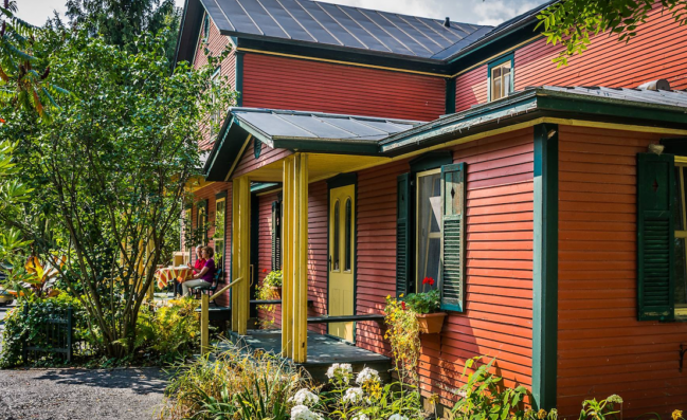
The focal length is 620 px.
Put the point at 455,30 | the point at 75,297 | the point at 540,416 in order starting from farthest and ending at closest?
the point at 455,30
the point at 75,297
the point at 540,416

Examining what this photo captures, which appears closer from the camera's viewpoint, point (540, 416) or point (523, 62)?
point (540, 416)

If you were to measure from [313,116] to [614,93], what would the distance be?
13.8 ft

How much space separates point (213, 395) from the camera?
6747mm

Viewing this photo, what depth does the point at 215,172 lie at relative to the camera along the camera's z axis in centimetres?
1112

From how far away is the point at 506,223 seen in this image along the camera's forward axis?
249 inches

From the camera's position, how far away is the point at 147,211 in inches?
422

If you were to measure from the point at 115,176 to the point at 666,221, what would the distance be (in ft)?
26.9

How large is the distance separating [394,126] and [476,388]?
167 inches

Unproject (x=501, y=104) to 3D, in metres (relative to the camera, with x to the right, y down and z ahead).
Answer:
(1.45, -0.97, 5.71)

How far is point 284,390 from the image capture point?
6318 mm

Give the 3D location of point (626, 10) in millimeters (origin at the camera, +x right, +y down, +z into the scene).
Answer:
(2945, -2084, 6473)

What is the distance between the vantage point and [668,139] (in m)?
6.27

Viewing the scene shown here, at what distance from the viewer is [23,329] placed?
10.4 m

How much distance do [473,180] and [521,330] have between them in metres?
1.77

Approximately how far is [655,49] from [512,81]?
3614 millimetres

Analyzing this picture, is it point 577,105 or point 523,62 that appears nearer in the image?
point 577,105

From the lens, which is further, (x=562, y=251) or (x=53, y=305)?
(x=53, y=305)

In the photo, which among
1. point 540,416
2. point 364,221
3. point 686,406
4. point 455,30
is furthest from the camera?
point 455,30

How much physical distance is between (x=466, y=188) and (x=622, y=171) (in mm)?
1648

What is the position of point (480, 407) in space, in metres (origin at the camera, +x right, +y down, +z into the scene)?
(1.24, 1.79, 5.59)

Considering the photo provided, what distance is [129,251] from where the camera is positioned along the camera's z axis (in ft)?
41.7

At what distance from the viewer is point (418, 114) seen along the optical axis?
1616 cm
